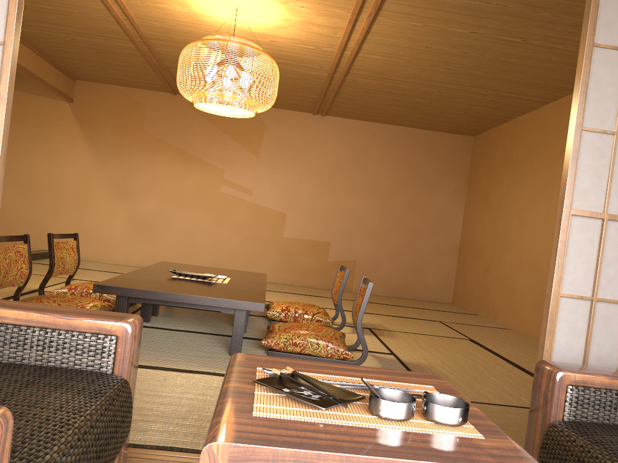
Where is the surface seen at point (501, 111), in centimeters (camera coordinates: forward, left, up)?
(633, -228, 154)

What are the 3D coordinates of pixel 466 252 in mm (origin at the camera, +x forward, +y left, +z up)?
(7618, -2238, -153)

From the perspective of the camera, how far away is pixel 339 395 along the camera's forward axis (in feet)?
3.39

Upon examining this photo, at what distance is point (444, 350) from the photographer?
14.1ft

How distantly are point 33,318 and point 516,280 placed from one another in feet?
18.2

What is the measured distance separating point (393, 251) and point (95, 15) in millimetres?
4891

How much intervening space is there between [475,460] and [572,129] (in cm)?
145

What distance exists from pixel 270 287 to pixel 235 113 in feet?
10.2

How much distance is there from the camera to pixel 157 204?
7.59 meters

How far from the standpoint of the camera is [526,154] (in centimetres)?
614

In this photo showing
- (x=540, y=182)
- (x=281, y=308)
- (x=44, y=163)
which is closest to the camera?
(x=281, y=308)

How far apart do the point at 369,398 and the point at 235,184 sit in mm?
6876

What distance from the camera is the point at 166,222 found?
25.0 ft

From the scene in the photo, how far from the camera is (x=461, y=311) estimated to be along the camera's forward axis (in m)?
7.12

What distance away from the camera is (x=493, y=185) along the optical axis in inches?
274

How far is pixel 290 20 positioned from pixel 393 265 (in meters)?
4.34

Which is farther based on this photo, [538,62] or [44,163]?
[44,163]

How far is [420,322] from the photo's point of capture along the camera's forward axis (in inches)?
224

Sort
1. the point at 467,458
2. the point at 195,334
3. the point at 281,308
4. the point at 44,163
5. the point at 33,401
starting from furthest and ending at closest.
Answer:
the point at 44,163
the point at 281,308
the point at 195,334
the point at 33,401
the point at 467,458

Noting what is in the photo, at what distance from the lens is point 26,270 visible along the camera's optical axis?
3.69 meters

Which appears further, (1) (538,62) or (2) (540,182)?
(2) (540,182)

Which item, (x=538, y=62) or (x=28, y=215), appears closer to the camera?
(x=538, y=62)

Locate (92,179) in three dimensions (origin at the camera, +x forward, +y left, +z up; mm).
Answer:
(7515, 3047, 875)
